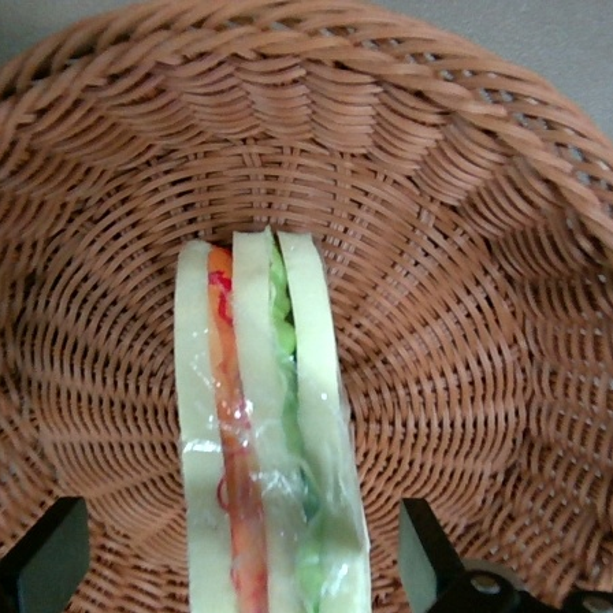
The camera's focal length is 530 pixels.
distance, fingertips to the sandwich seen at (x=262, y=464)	0.8 inches
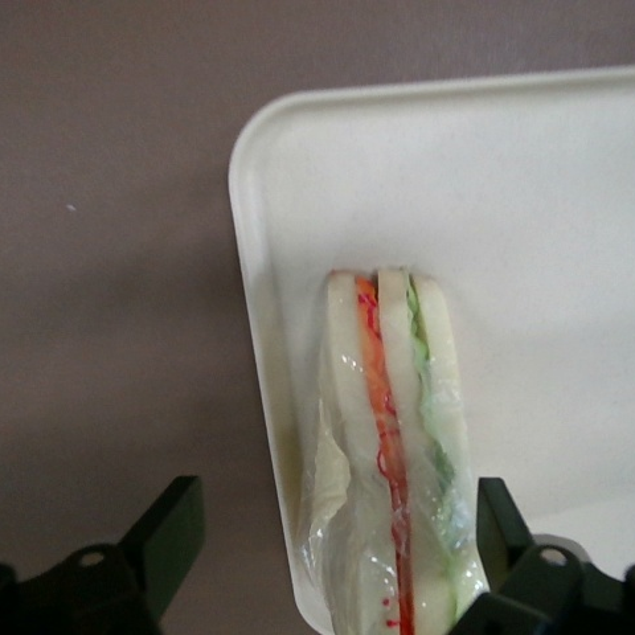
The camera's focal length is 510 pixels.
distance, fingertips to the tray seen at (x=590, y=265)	5.6 inches
